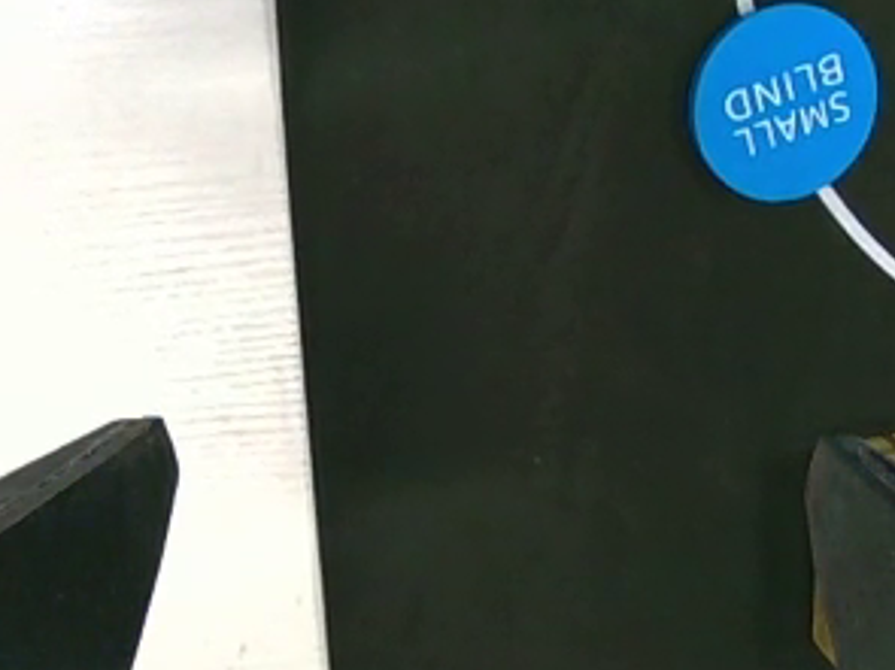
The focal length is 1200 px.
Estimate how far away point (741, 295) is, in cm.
32.2
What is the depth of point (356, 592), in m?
0.325
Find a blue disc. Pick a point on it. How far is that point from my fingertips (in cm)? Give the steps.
Where the fingertips would meet: at (484, 460), depth ≈ 14.9 cm
Blue disc: at (784, 89), depth ≈ 30.1 cm
Forward = object depth - fingertip depth = 30.1 - 14.9 = 15.2 cm
Right of the fingertips ≈ 7.0 cm
Down from the fingertips ≈ -7.6 cm
Distance = √(forward² + right² + down²) = √(15.2² + 7.0² + (-7.6)²) = 18.4 cm
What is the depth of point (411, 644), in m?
0.334
